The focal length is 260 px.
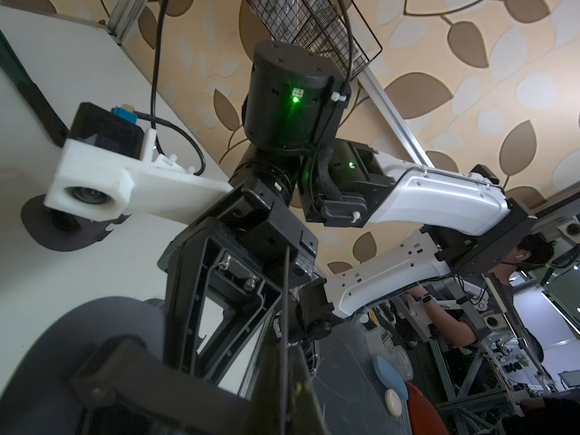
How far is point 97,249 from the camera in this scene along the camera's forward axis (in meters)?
0.343

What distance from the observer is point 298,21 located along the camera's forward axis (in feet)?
1.486

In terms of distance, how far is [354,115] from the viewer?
644 mm

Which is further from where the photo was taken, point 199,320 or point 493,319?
point 493,319

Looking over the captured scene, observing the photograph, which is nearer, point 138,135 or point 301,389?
point 301,389

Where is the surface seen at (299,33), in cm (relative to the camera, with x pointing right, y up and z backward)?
(1.7, 31.7, -46.6)

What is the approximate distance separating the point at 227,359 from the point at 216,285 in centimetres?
3.9

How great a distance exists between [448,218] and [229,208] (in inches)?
10.06

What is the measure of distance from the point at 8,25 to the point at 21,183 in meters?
0.307

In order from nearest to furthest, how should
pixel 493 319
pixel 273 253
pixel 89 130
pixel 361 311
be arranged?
pixel 89 130, pixel 273 253, pixel 361 311, pixel 493 319

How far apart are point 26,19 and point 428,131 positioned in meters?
0.839

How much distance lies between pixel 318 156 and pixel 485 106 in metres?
0.585

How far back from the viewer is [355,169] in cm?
23.8

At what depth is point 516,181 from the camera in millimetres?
624

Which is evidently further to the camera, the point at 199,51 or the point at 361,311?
the point at 199,51

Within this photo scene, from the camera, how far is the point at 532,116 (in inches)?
22.37

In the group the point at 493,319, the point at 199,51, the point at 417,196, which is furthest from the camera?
the point at 493,319

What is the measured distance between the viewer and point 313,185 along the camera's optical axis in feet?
0.723

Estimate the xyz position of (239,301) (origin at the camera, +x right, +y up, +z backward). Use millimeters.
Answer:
(-33, -51, -164)

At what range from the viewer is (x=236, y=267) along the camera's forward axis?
0.514 feet

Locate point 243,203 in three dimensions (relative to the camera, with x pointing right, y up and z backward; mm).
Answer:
(-28, 8, -153)

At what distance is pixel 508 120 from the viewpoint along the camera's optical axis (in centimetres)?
57.9

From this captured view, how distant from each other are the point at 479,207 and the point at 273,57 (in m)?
0.268
